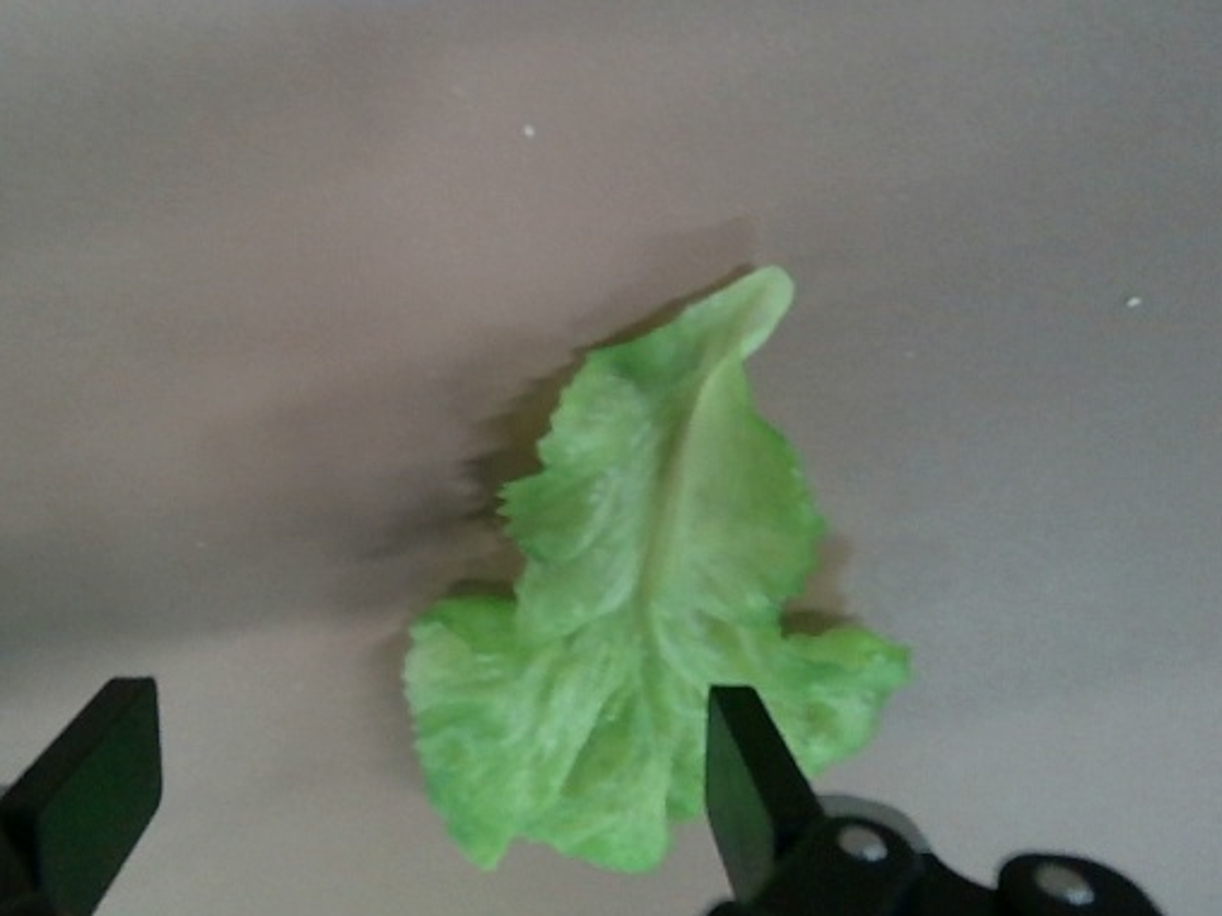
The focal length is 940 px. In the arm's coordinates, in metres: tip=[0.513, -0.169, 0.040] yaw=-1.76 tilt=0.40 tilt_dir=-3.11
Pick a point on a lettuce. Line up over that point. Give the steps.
Lettuce: pixel (654, 603)
Where the gripper would land: (431, 537)
Gap right in the image ≈ 0.045 m
Gap up in the image ≈ -0.009 m
Image right, in the arm's axes = (cos(yaw), sin(yaw)) = (cos(-1.76), sin(-1.76)) = (-0.188, -0.982)
Image up, in the arm's axes = (-sin(yaw), cos(yaw)) = (0.982, -0.188)
Move = gap right × image right + gap up × image up = 0.045 × (-0.188, -0.982) + (-0.009) × (0.982, -0.188) = (-0.017, -0.042) m
Goal = tip + move = (0.513, -0.169) + (-0.017, -0.042) = (0.496, -0.211) m
Distance to move = √((-0.017)² + (-0.042)²) = 0.045 m
Already lined up (within 0.02 m)? 0.045 ≥ 0.02, so no
